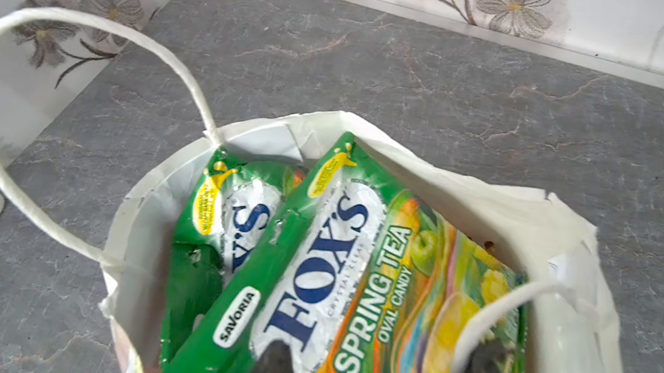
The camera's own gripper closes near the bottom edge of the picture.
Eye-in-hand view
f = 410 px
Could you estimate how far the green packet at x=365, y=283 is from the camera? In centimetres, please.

13.3

